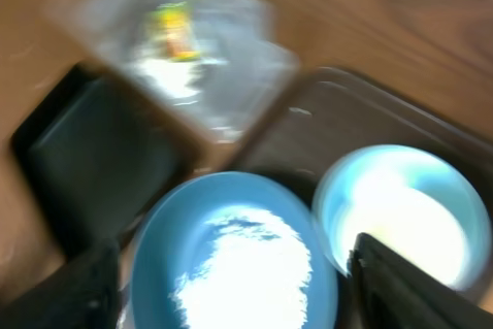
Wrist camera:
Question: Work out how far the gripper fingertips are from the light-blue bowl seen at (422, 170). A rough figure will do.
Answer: Around 256 millimeters

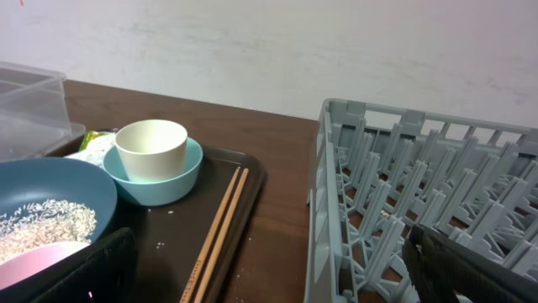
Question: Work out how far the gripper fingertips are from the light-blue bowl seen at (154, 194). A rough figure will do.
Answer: Around 242 millimeters

